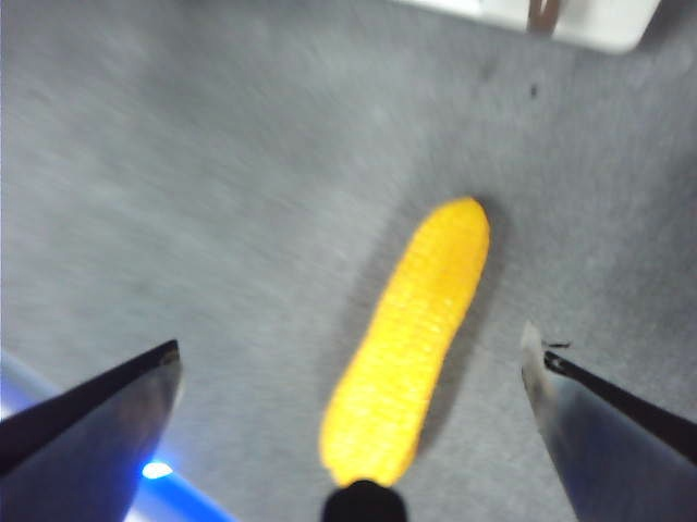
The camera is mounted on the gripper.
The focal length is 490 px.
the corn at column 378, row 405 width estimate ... 1.4 inches
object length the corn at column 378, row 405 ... 5.2 inches
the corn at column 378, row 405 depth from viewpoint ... 8.0 inches
